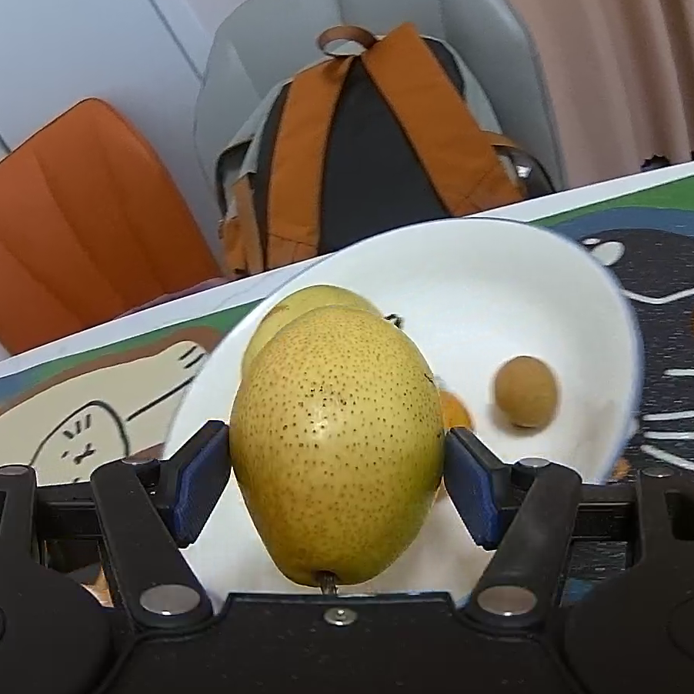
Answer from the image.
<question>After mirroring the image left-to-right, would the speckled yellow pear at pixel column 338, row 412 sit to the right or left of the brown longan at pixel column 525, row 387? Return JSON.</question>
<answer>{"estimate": "right"}</answer>
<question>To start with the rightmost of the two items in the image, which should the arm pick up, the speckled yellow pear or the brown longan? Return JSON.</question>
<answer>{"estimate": "the brown longan"}</answer>
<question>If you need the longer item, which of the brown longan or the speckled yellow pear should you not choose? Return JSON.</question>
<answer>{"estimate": "the brown longan"}</answer>
